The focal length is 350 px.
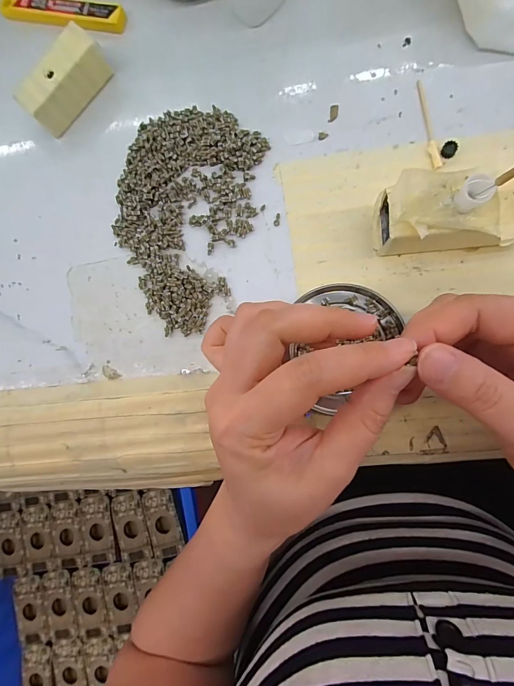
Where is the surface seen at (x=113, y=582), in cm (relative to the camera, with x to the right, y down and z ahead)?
(-21.3, 35.7, 51.8)

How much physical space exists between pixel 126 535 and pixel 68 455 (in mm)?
354

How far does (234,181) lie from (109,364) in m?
0.153

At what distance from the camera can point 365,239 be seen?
224mm

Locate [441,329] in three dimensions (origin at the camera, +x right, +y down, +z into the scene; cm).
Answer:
(7.7, -0.5, 14.4)

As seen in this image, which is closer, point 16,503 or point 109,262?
point 109,262

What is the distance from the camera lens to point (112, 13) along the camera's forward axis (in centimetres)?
25.3

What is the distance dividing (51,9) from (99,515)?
1.902 ft

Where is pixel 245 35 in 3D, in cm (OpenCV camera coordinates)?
(-0.8, -21.6, 24.7)

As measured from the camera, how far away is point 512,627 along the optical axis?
17.5 centimetres

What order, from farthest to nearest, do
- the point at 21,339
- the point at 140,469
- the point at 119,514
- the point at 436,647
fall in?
1. the point at 119,514
2. the point at 21,339
3. the point at 140,469
4. the point at 436,647

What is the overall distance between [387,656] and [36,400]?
0.265 metres

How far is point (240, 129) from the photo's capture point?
23.9cm

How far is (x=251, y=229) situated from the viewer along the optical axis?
0.772ft

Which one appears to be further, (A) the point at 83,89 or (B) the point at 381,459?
(A) the point at 83,89

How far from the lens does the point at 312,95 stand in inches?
9.29

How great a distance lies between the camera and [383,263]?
221mm

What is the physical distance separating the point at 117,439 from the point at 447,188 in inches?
9.87

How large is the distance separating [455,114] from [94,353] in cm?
28.8

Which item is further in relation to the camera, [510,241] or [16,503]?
[16,503]

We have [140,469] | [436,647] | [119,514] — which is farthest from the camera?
[119,514]

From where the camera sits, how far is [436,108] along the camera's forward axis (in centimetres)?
22.2

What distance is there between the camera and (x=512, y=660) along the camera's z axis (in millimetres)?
163
